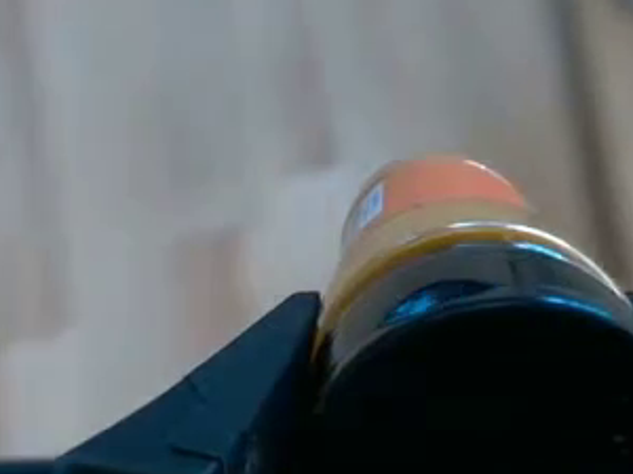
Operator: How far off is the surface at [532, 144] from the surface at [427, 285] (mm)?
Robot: Approx. 278 millimetres
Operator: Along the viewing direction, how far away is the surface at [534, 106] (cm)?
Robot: Approx. 33.5 centimetres
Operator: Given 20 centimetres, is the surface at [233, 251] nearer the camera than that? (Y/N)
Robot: N
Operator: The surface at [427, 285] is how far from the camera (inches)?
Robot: Approx. 3.0 inches
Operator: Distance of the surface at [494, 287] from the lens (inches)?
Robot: Approx. 2.8 inches
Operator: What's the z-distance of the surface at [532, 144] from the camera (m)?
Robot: Approx. 0.332 metres
